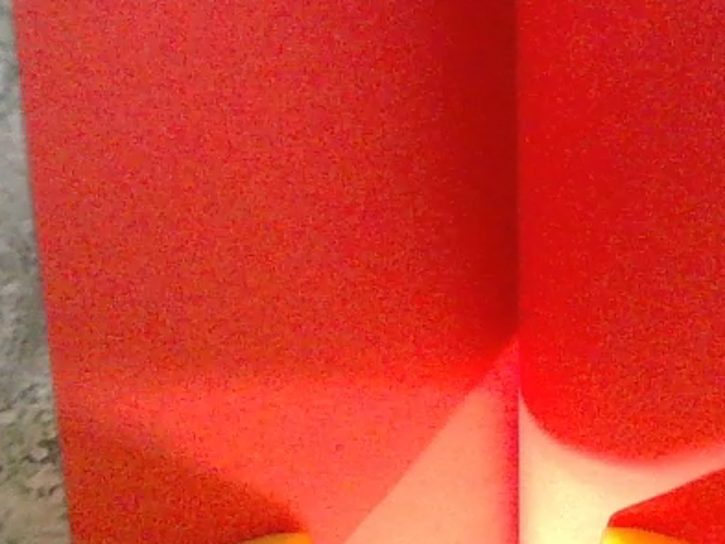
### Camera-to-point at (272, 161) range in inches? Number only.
2.7

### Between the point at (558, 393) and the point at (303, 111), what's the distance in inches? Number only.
1.9

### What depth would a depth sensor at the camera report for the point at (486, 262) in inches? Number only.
3.5

